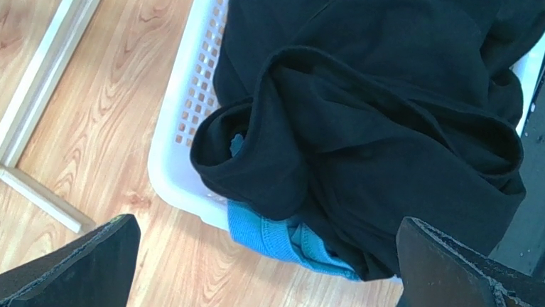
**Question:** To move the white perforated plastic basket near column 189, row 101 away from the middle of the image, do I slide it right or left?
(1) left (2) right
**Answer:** 1

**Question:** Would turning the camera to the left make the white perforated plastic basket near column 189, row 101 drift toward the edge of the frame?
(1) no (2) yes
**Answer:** 1

